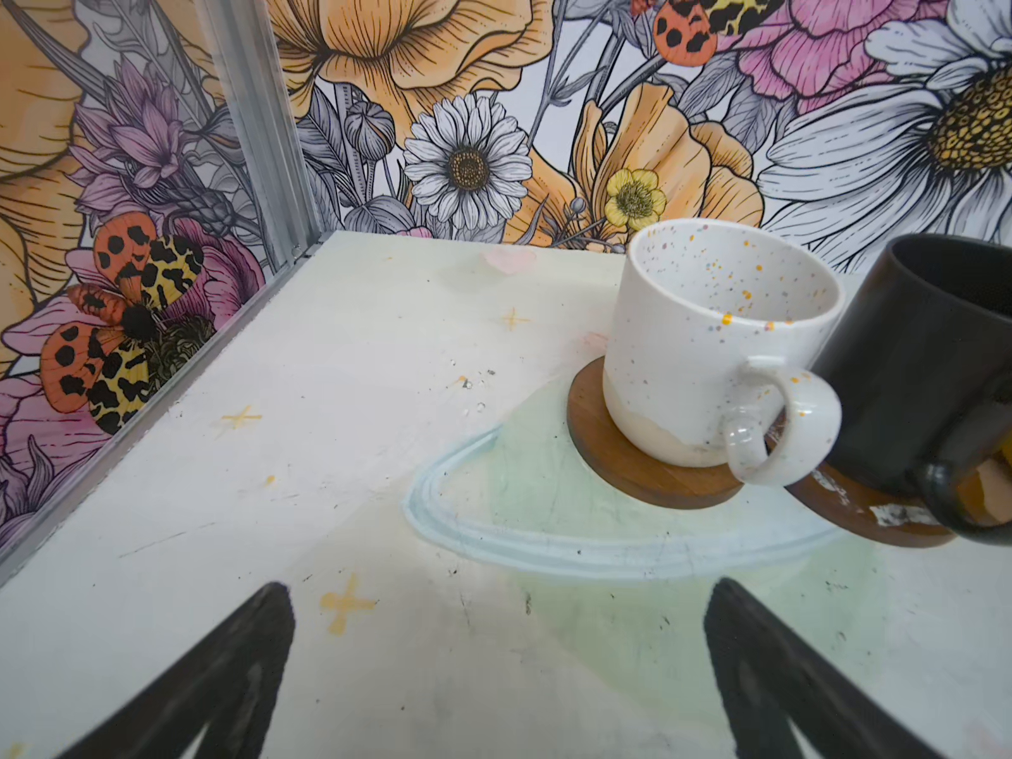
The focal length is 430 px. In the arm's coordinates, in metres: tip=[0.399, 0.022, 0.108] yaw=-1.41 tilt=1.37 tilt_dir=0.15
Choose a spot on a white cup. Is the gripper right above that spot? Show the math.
White cup: pixel (691, 320)
Going straight down, the gripper lands at: (492, 739)
Offset right in the picture ≈ 0.076 m
Offset up in the picture ≈ 0.095 m
Picture right, in the arm's axes = (cos(yaw), sin(yaw)) = (cos(-1.41), sin(-1.41)) = (0.160, -0.987)
Picture up, in the arm's axes = (-sin(yaw), cos(yaw)) = (0.987, 0.160)
Move = offset right × picture right + offset up × picture up = 0.076 × (0.160, -0.987) + 0.095 × (0.987, 0.160) = (0.106, -0.060) m
Goal = tip + move = (0.399, 0.022) + (0.106, -0.060) = (0.505, -0.038) m
Distance to move = √(0.106² + (-0.060)²) = 0.122 m
Lined up (within 0.02 m)? 0.122 ≥ 0.02, so no
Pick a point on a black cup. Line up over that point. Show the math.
Black cup: pixel (969, 325)
Going straight down, the gripper lands at: (492, 739)
Offset right in the picture ≈ 0.186 m
Offset up in the picture ≈ 0.095 m
Picture right, in the arm's axes = (cos(yaw), sin(yaw)) = (cos(-1.41), sin(-1.41)) = (0.160, -0.987)
Picture up, in the arm's axes = (-sin(yaw), cos(yaw)) = (0.987, 0.160)
Move = offset right × picture right + offset up × picture up = 0.186 × (0.160, -0.987) + 0.095 × (0.987, 0.160) = (0.124, -0.168) m
Goal = tip + move = (0.399, 0.022) + (0.124, -0.168) = (0.523, -0.146) m
Distance to move = √(0.124² + (-0.168)²) = 0.209 m
Lined up before moving (within 0.02 m)? 0.209 ≥ 0.02, so no
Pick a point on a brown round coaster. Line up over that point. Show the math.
Brown round coaster: pixel (666, 486)
Going straight down, the gripper lands at: (492, 739)
Offset right in the picture ≈ 0.089 m
Offset up in the picture ≈ 0.091 m
Picture right, in the arm's axes = (cos(yaw), sin(yaw)) = (cos(-1.41), sin(-1.41)) = (0.160, -0.987)
Picture up, in the arm's axes = (-sin(yaw), cos(yaw)) = (0.987, 0.160)
Move = offset right × picture right + offset up × picture up = 0.089 × (0.160, -0.987) + 0.091 × (0.987, 0.160) = (0.104, -0.073) m
Goal = tip + move = (0.399, 0.022) + (0.104, -0.073) = (0.503, -0.051) m
Distance to move = √(0.104² + (-0.073)²) = 0.127 m
Lined up before moving (within 0.02 m)? 0.127 ≥ 0.02, so no
